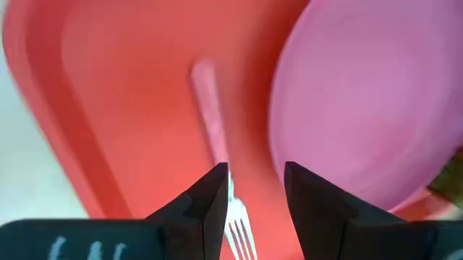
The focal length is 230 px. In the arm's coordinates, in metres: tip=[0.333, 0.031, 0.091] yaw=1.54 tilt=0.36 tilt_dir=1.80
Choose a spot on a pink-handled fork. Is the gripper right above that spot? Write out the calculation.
Pink-handled fork: at (210, 122)
Going straight down, the gripper lands at: (205, 122)
Offset right in the picture: about 0.004 m
Offset up in the picture: about 0.000 m
Picture right, in the arm's axes = (cos(yaw), sin(yaw)) = (cos(1.54), sin(1.54)) = (0.031, 1.000)
Picture up, in the arm's axes = (-sin(yaw), cos(yaw)) = (-1.000, 0.031)
Move = offset right * picture right + offset up * picture up = 0.004 * (0.031, 1.000) + 0.000 * (-1.000, 0.031) = (0.000, 0.004) m
New position = tip + move = (0.333, 0.031) + (0.000, 0.004) = (0.333, 0.035) m
Distance to move = sqrt(0.000^2 + 0.004^2) = 0.004 m
Lined up (within 0.02 m)? 0.004 < 0.02, so yes
